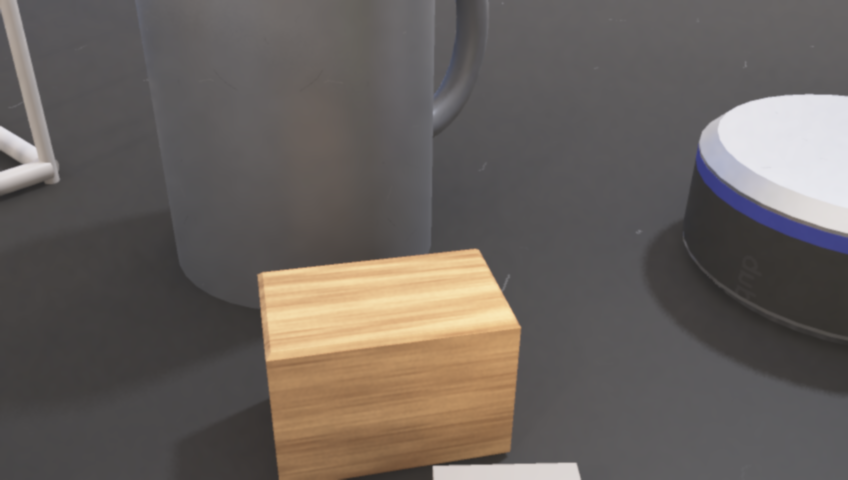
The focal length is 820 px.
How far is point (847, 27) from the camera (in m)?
0.43
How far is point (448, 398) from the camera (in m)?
0.15
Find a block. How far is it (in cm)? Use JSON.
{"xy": [388, 364], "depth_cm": 14.6}
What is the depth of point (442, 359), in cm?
14.8
